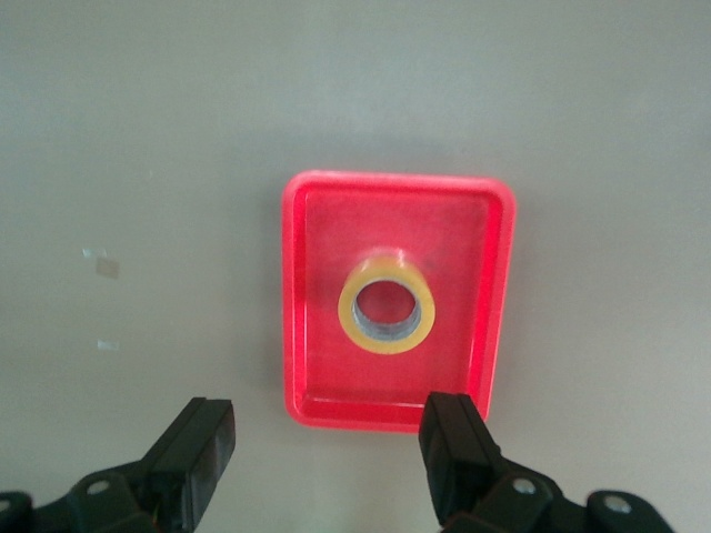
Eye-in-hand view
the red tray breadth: 26 cm.
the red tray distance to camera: 52 cm.
